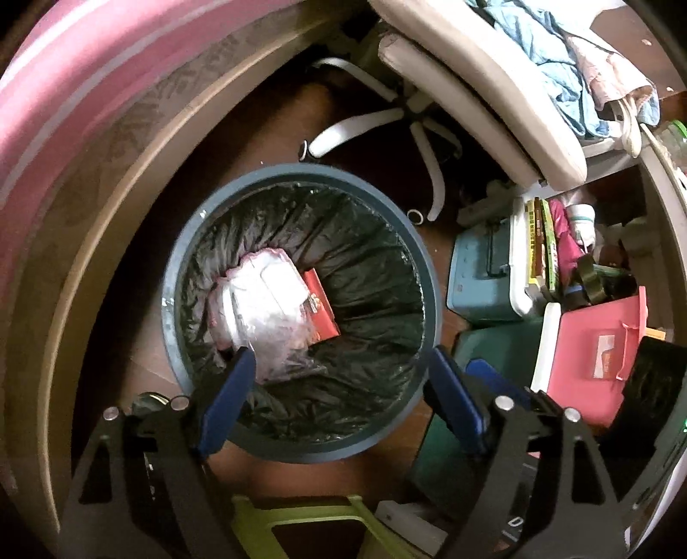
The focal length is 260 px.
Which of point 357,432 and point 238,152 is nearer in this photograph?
point 357,432

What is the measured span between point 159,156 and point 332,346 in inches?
14.18

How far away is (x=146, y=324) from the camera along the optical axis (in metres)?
0.37

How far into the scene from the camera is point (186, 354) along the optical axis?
0.541ft

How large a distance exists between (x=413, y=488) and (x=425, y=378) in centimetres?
61.8

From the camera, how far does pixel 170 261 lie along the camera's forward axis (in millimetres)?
160

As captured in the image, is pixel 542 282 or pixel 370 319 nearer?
pixel 370 319

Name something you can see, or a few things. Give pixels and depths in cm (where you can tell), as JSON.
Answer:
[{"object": "pink lidded bin", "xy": [597, 348]}, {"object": "round blue-grey trash bin", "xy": [430, 275], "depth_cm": 27.9}, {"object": "red flat packet", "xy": [320, 303], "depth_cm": 42.3}, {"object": "teal plastic storage box", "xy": [483, 275], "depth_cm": 61.3}]

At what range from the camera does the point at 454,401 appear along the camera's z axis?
0.263ft

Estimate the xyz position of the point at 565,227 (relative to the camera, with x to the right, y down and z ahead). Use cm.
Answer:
(54.8, -12.9, 46.0)

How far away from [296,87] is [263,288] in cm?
59.7

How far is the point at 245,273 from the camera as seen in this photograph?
0.37 metres

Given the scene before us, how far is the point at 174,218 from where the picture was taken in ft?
1.40

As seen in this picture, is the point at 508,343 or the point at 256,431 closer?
the point at 256,431

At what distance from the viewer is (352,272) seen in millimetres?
367

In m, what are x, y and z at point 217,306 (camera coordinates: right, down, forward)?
(-0.167, 0.035, 0.326)

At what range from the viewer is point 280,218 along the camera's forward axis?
28.8 cm

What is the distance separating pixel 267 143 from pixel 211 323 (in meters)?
0.43
